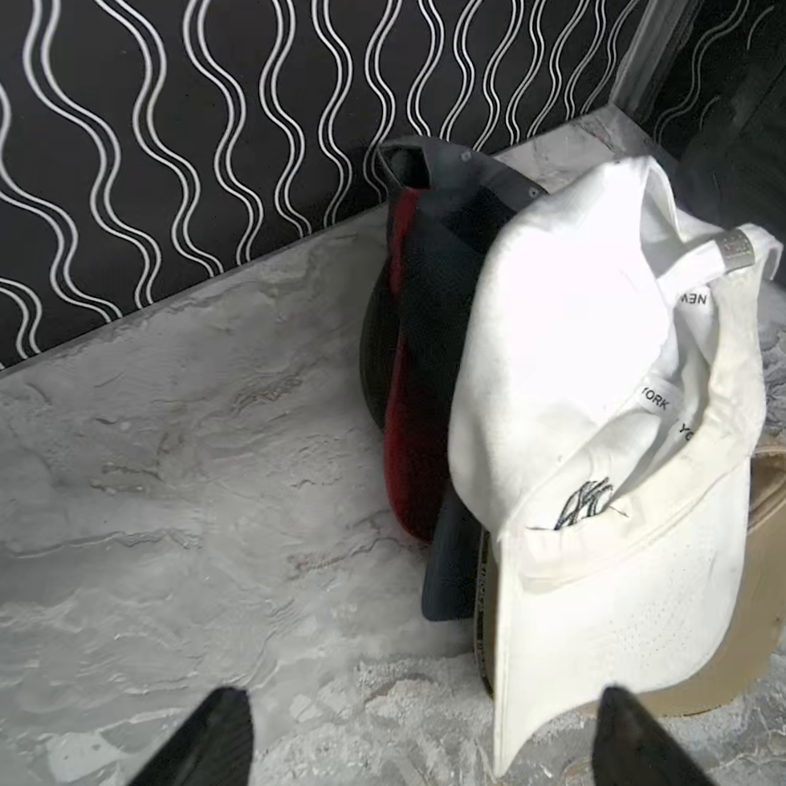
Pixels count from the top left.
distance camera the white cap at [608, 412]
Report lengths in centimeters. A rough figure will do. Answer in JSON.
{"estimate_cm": 20}
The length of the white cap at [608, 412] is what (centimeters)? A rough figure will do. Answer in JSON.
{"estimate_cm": 25}
